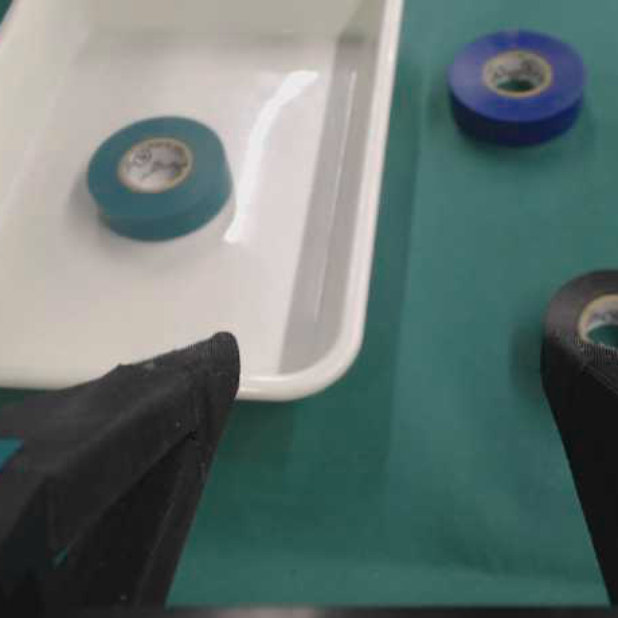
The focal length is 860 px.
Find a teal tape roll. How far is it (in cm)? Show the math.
Position in the image: (157, 175)
Endpoints: (93, 196), (226, 161)
Span in pixels = √((226 − 93)² + (196 − 161)²) = 138 px
Real span ≈ 6.8 cm
Depth = focal length × real span ÷ span in pixels = 860 × 6.8 ÷ 138 = 42.4 cm
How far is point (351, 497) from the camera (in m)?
0.353
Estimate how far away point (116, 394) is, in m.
0.119
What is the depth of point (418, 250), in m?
0.424
